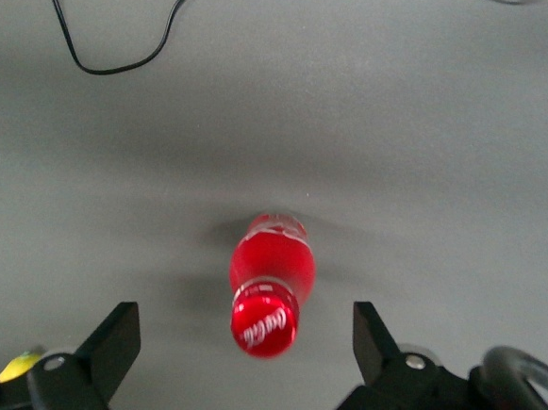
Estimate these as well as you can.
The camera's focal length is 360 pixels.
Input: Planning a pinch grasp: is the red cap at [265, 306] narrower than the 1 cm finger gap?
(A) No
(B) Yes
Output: A
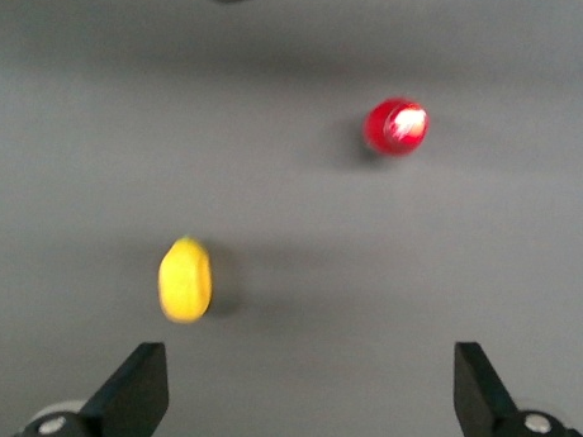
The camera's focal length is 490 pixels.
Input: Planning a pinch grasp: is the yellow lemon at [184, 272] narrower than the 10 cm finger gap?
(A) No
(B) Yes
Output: B
